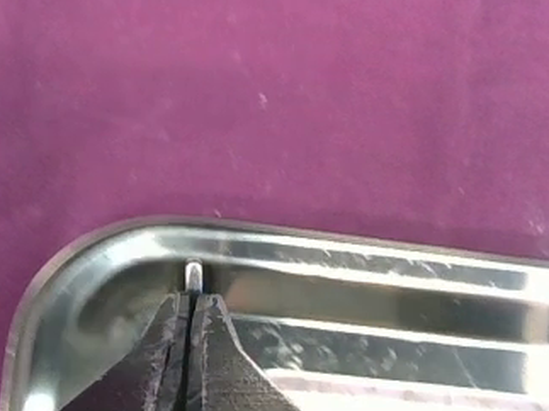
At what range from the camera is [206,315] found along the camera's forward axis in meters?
0.13

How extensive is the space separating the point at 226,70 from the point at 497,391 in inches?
3.98

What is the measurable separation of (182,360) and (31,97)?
0.08m

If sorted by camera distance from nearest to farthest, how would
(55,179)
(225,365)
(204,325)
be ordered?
1. (225,365)
2. (204,325)
3. (55,179)

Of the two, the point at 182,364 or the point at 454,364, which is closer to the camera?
the point at 182,364

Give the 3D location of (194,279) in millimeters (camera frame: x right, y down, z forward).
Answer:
(-19, 17, 152)

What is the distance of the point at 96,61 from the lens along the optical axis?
0.15 metres

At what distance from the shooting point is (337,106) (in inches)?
6.16

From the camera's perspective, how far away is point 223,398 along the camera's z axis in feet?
0.29

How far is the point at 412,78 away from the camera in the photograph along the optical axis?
0.16 metres

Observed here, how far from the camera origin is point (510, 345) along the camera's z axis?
0.540ft

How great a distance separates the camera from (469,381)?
0.16 m

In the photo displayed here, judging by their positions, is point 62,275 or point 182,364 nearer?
point 182,364

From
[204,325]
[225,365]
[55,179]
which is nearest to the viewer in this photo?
[225,365]

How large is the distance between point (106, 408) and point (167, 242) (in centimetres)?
6.8

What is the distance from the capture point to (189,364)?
10.3 cm

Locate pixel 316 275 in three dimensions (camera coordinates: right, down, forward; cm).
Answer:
(1.0, 1.7, 15.7)

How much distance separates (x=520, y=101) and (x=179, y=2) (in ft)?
0.28

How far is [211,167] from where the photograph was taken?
15.3 centimetres

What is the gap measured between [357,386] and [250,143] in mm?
63

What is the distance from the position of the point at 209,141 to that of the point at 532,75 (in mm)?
79

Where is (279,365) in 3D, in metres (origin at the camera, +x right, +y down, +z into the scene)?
(0.001, 0.038, 0.157)

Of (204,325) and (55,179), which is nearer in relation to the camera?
(204,325)
